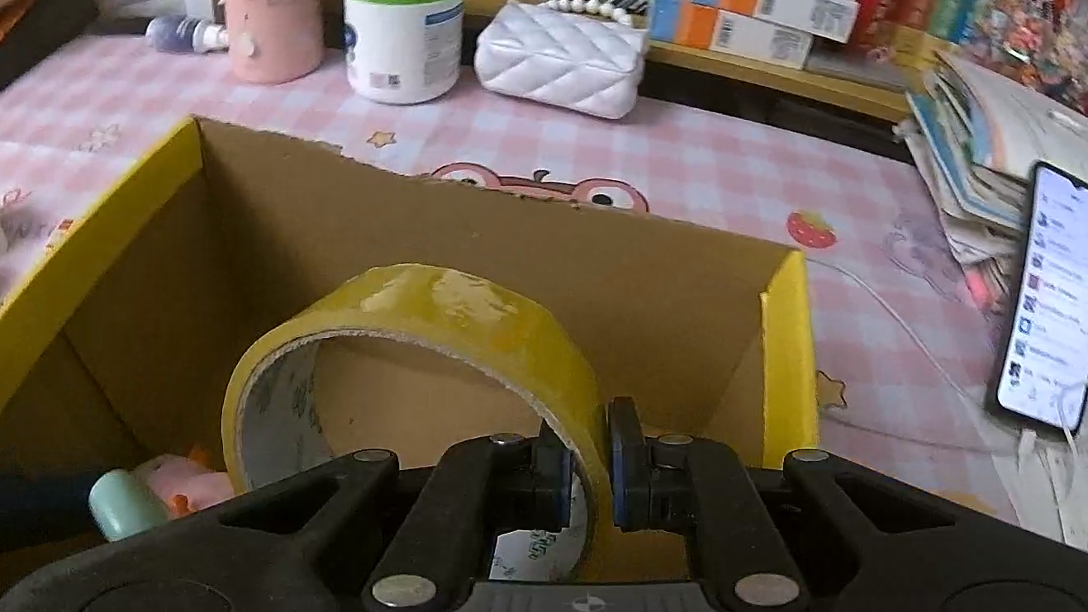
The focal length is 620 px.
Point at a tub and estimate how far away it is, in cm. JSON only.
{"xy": [402, 26], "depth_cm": 40.0}
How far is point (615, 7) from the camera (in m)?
0.538
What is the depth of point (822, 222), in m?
0.417
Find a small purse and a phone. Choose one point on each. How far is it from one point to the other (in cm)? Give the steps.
Small purse: at (562, 59), depth ≈ 42.9 cm
Phone: at (1057, 295), depth ≈ 28.6 cm
Offset across the image ≈ 33.8 cm
Depth offset = 42.9 − 28.6 = 14.3 cm
Distance = √(offset across the image² + depth offset²) = √(33.8² + 14.3²) = 36.7 cm
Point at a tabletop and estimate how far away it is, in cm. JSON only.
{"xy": [855, 245], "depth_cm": 40.4}
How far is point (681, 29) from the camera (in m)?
0.500
